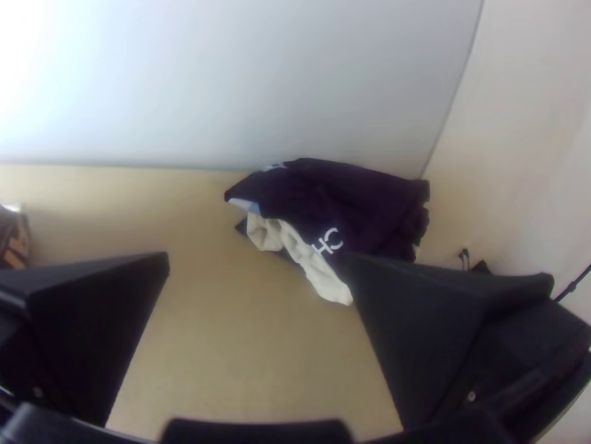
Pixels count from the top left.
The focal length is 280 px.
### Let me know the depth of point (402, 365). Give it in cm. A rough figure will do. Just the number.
7

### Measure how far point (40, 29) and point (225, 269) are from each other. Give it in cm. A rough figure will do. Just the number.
69

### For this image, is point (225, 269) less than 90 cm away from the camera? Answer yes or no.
Yes.

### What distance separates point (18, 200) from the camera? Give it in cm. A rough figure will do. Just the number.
39

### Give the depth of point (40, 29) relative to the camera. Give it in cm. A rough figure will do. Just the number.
32

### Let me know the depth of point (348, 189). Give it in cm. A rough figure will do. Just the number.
38

